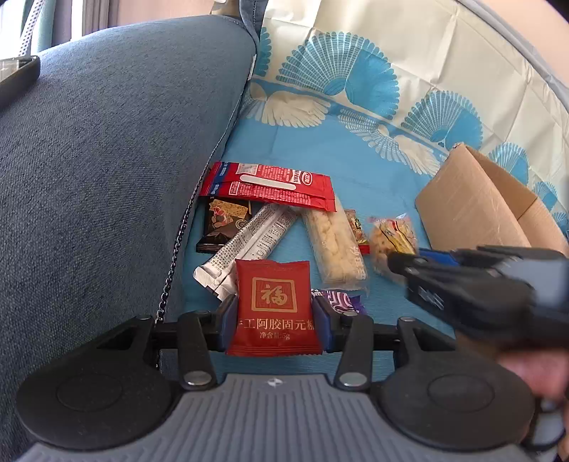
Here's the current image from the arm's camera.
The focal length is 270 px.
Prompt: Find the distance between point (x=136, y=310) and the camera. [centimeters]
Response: 11.7 centimeters

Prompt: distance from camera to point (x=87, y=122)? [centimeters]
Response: 8.3 centimeters

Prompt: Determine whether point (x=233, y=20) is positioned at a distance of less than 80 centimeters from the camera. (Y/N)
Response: Y

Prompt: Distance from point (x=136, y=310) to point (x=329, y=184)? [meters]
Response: 0.245 meters

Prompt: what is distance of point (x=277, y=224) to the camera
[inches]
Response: 10.3 inches

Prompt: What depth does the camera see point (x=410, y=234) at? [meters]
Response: 0.232 meters

